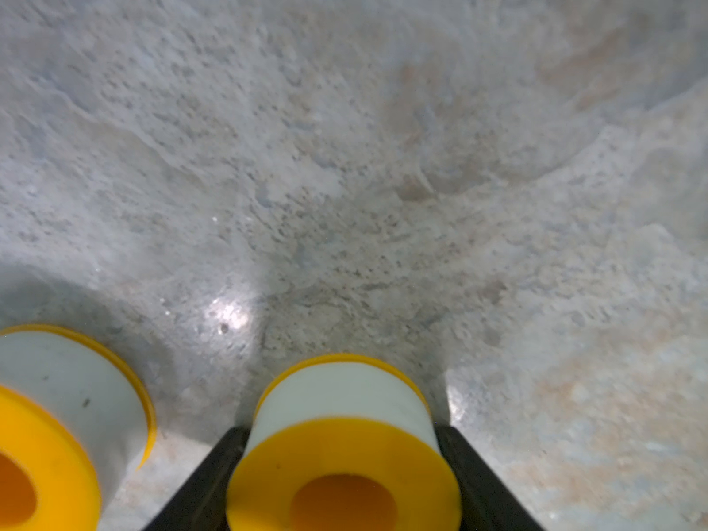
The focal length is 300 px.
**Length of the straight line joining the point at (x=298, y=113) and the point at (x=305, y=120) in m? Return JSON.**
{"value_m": 0.002}

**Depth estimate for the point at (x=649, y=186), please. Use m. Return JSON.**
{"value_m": 0.079}

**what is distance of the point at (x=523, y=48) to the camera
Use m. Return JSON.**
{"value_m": 0.069}

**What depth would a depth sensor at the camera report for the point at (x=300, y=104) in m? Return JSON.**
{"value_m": 0.070}

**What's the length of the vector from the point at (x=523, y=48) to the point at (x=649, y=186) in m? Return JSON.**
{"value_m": 0.047}

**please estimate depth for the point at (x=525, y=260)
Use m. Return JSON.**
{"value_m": 0.083}

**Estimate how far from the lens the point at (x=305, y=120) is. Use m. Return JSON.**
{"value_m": 0.071}

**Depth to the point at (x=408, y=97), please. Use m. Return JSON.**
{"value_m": 0.071}

